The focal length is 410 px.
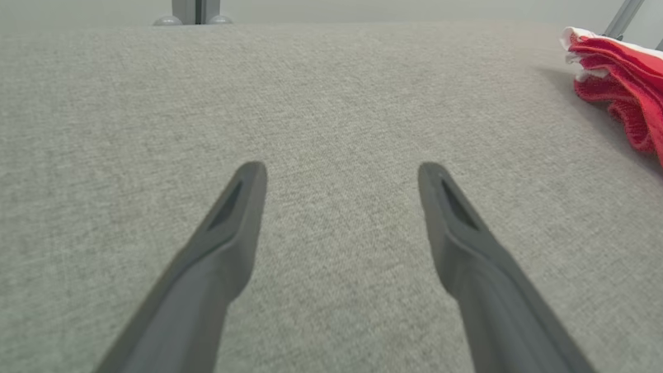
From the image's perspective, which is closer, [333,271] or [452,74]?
[333,271]

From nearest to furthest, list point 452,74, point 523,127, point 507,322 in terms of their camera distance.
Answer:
point 507,322
point 523,127
point 452,74

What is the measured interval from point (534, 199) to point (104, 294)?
6.64 inches

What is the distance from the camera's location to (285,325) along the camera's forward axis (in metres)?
0.119

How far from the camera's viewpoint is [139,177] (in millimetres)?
148

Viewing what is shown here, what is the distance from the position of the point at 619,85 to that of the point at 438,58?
0.397ft

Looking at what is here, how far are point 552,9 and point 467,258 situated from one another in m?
1.027

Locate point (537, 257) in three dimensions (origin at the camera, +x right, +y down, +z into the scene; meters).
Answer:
(0.080, 0.028, 0.155)

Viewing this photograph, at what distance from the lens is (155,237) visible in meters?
0.132

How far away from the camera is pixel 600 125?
24.7 centimetres

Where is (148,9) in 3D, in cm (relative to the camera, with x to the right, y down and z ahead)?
(-23.3, -22.5, 50.4)

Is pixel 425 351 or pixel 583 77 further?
pixel 583 77

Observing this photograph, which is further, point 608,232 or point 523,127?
point 523,127

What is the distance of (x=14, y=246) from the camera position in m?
0.122

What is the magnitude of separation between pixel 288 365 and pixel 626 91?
259mm

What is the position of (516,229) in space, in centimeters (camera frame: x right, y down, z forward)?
(7.6, 1.8, 16.3)

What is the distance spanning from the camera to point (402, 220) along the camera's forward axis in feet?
0.511

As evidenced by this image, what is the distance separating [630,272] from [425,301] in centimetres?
9.5

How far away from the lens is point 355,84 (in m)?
0.228

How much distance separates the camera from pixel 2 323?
0.351 feet

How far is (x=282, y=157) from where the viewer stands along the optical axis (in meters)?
0.170

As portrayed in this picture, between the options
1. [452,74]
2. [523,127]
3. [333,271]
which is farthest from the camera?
[452,74]

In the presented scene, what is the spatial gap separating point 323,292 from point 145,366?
72 millimetres
